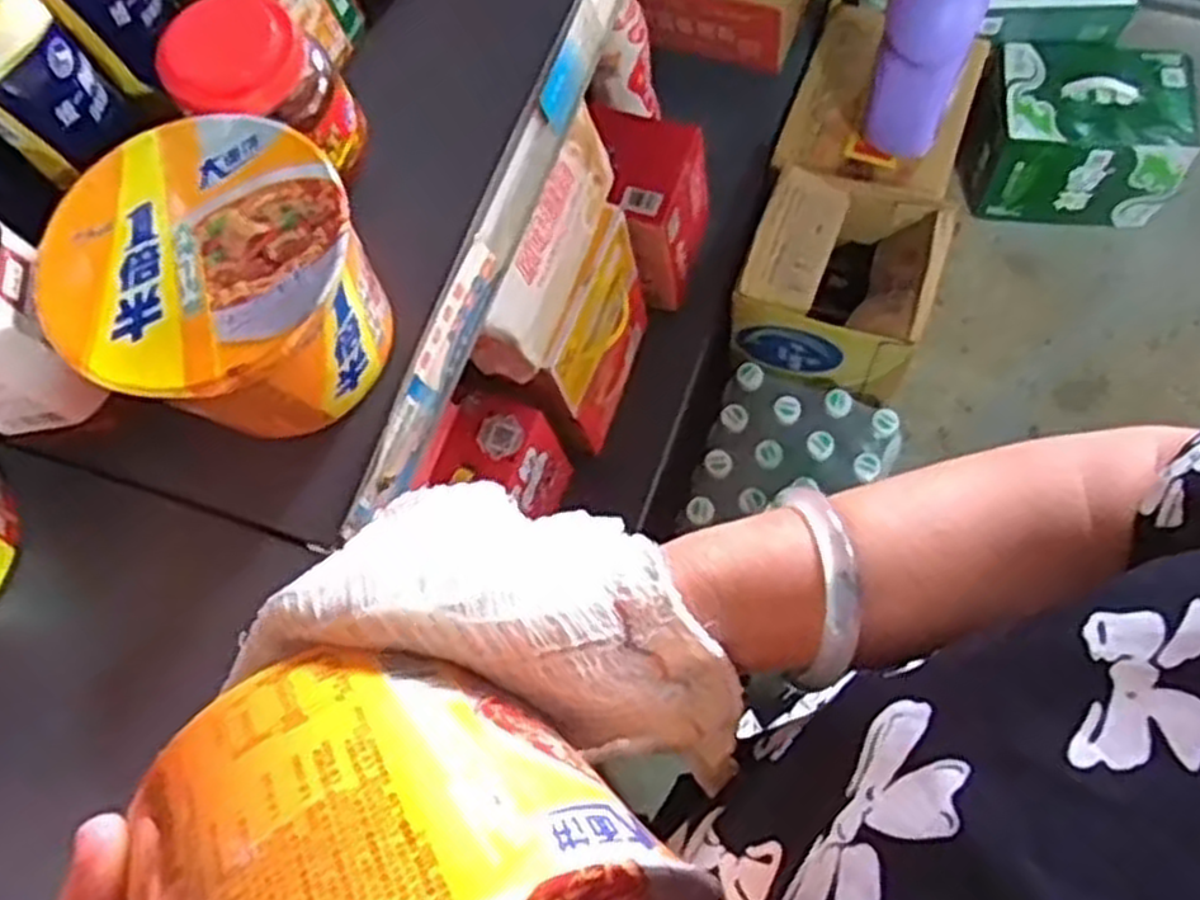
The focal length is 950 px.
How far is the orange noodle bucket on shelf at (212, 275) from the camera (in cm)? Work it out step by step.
Edge pixels: (32, 299), (389, 302)
True span: about 17.8 cm
Apparent span = sqrt((389 - 32)^2 + (302 - 299)^2) = 357 px
Depth = focal length * true span / apparent span = 950 * 17.8 / 357 = 47.4 cm
